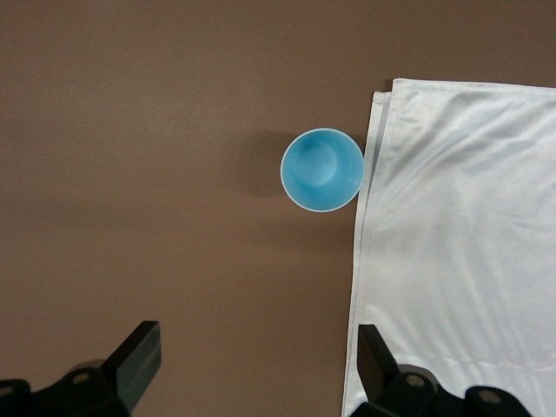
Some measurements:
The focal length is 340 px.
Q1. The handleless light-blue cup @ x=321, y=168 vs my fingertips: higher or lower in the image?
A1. higher

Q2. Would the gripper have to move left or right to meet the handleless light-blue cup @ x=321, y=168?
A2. right

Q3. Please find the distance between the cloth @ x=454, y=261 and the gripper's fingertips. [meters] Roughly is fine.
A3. 0.33 meters

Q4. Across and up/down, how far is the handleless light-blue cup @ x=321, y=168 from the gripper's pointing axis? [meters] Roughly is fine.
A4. right by 0.06 meters, then up by 0.09 meters

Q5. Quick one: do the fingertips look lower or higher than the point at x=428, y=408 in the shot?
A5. higher

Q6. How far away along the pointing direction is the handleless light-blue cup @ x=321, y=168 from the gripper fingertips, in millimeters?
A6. 231 millimeters

